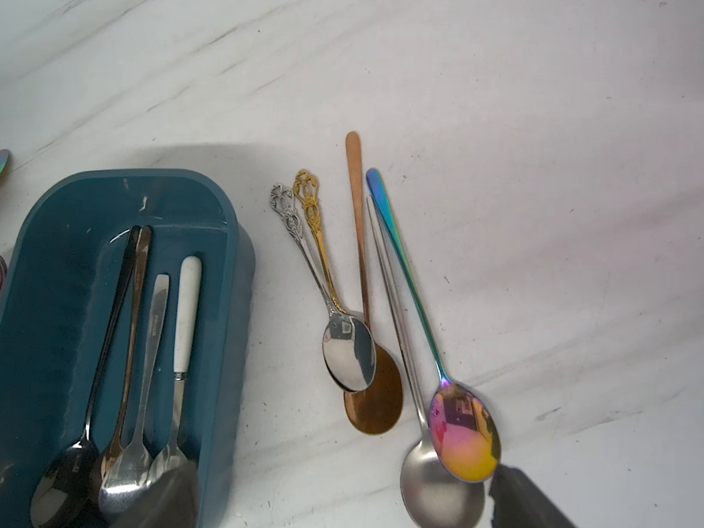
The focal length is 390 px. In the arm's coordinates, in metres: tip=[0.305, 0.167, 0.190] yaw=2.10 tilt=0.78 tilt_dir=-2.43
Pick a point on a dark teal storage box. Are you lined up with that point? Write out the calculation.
Dark teal storage box: at (53, 313)
Going straight down, the gripper lands at: (388, 433)
Offset right in the picture ≈ -0.247 m
Offset up in the picture ≈ 0.073 m
Picture right, in the arm's axes = (cos(yaw), sin(yaw)) = (cos(2.10), sin(2.10)) = (-0.505, 0.863)
Picture up, in the arm's axes = (-sin(yaw), cos(yaw)) = (-0.863, -0.505)
Move = offset right × picture right + offset up × picture up = -0.247 × (-0.505, 0.863) + 0.073 × (-0.863, -0.505) = (0.062, -0.250) m
Goal = tip + move = (0.305, 0.167) + (0.062, -0.250) = (0.367, -0.083) m
Length of the move = √(0.062² + (-0.250)²) = 0.258 m
Lined up (within 0.02 m)? 0.258 ≥ 0.02, so no
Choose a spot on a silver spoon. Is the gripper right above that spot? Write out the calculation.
Silver spoon: at (348, 342)
Going straight down, the gripper lands at: (388, 433)
Offset right in the picture ≈ -0.025 m
Offset up in the picture ≈ 0.052 m
Picture right, in the arm's axes = (cos(yaw), sin(yaw)) = (cos(2.10), sin(2.10)) = (-0.505, 0.863)
Picture up, in the arm's axes = (-sin(yaw), cos(yaw)) = (-0.863, -0.505)
Move = offset right × picture right + offset up × picture up = -0.025 × (-0.505, 0.863) + 0.052 × (-0.863, -0.505) = (-0.032, -0.048) m
Goal = tip + move = (0.305, 0.167) + (-0.032, -0.048) = (0.273, 0.119) m
Length of the move = √((-0.032)² + (-0.048)²) = 0.058 m
Lined up (within 0.02 m)? 0.058 ≥ 0.02, so no
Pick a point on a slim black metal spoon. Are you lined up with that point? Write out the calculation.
Slim black metal spoon: at (61, 493)
Going straight down, the gripper lands at: (388, 433)
Offset right in the picture ≈ -0.220 m
Offset up in the picture ≈ -0.040 m
Picture right, in the arm's axes = (cos(yaw), sin(yaw)) = (cos(2.10), sin(2.10)) = (-0.505, 0.863)
Picture up, in the arm's axes = (-sin(yaw), cos(yaw)) = (-0.863, -0.505)
Move = offset right × picture right + offset up × picture up = -0.220 × (-0.505, 0.863) + (-0.040) × (-0.863, -0.505) = (0.146, -0.170) m
Goal = tip + move = (0.305, 0.167) + (0.146, -0.170) = (0.451, -0.003) m
Length of the move = √(0.146² + (-0.170)²) = 0.224 m
Lined up (within 0.02 m)? 0.224 ≥ 0.02, so no
